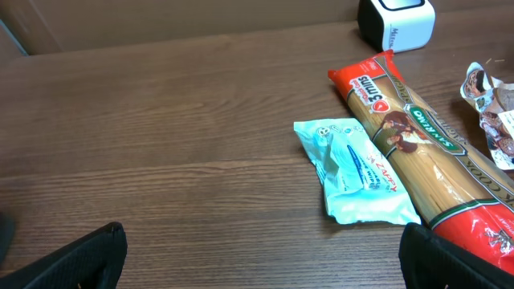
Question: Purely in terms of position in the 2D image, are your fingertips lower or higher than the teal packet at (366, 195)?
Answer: lower

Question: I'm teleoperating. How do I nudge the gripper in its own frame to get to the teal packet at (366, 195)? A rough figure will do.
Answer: right: 4in; down: 3in; forward: 5in

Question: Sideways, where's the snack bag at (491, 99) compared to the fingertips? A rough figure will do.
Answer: right: 10in

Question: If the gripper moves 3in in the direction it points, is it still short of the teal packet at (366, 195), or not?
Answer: yes

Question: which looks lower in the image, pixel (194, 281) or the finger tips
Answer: pixel (194, 281)

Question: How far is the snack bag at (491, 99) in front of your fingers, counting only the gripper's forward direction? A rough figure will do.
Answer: 8in

